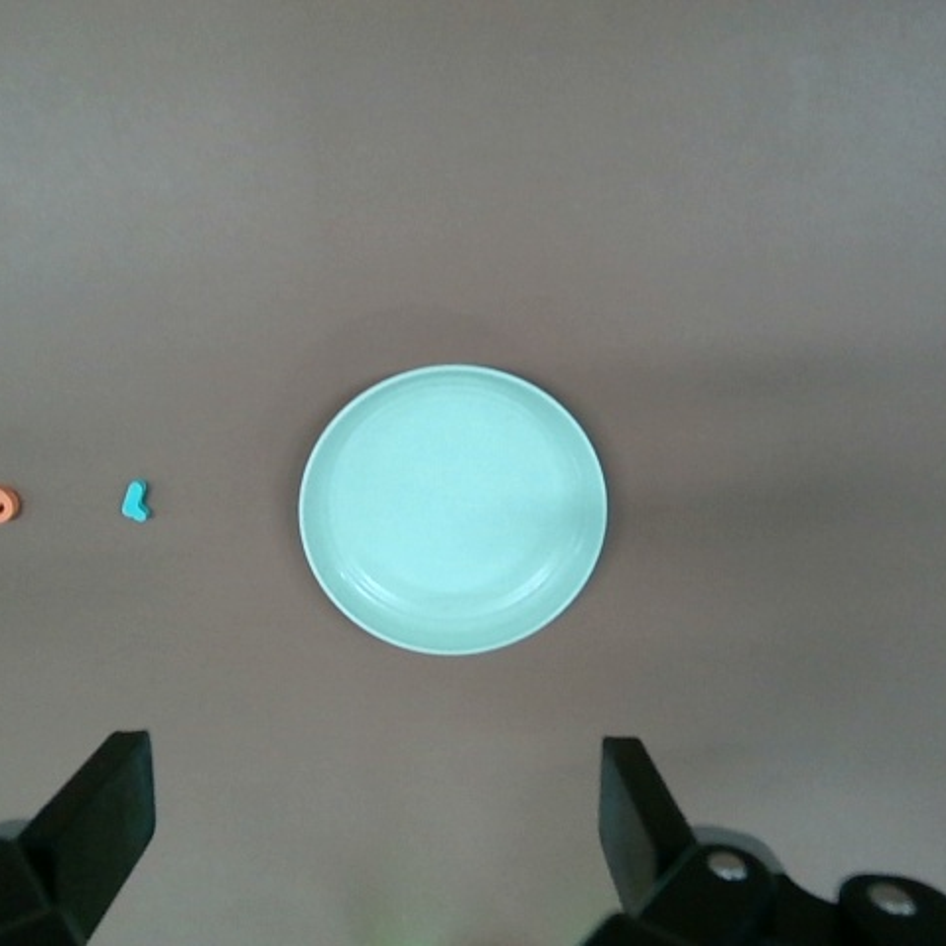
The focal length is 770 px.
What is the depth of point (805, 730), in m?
0.568
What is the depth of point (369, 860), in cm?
60.5
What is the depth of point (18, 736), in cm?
57.2
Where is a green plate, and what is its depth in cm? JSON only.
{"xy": [454, 509], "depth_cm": 51.5}
